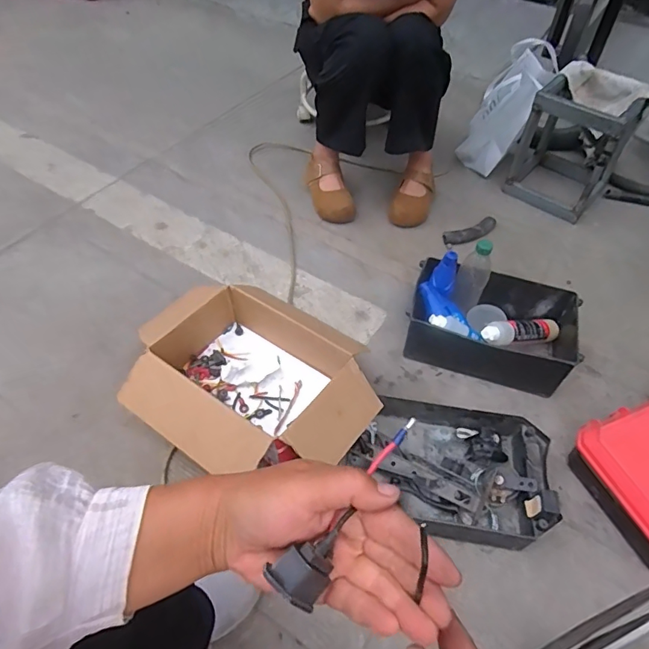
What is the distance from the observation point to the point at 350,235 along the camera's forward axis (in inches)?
51.60

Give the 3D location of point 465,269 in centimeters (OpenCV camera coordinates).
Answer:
(30.0, -11.7, 100.8)

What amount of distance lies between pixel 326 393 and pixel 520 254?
72.8cm

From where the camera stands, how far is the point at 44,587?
274mm

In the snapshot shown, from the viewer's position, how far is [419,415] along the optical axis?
909 mm

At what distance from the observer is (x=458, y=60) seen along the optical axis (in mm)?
2073

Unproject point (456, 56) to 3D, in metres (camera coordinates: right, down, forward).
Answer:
(0.587, -1.192, 2.076)

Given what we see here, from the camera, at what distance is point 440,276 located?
101.4 centimetres

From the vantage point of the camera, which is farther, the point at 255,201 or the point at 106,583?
the point at 255,201

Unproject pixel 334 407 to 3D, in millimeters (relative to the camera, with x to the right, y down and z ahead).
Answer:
(18, 143, 831)

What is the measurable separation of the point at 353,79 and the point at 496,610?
1.11m

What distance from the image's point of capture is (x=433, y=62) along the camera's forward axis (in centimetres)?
113.3

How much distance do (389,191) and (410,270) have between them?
393 mm

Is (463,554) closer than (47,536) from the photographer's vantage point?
No

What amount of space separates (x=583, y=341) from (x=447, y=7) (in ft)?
2.98

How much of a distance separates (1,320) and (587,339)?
134.3 centimetres

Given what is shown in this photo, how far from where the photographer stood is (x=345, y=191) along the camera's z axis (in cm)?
135.5

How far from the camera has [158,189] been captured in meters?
1.42

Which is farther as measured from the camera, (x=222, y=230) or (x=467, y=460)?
(x=222, y=230)

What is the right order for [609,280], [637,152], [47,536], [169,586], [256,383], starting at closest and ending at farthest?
[47,536] < [169,586] < [256,383] < [609,280] < [637,152]

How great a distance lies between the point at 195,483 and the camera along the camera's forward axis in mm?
320

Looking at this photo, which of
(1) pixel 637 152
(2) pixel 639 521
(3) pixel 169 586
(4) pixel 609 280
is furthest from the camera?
(1) pixel 637 152

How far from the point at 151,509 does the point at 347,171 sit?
1.34 meters
